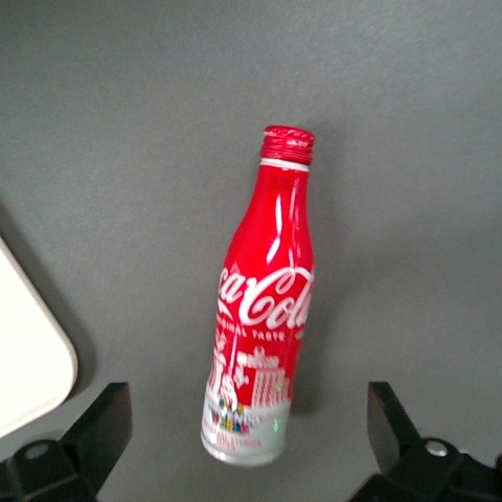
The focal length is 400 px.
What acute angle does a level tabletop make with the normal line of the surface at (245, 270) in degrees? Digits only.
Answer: 66
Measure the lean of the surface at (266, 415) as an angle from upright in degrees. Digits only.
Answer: 65
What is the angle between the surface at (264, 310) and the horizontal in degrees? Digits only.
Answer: 3
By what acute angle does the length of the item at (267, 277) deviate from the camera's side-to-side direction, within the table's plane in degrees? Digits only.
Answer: 81
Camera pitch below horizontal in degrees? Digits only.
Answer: 79
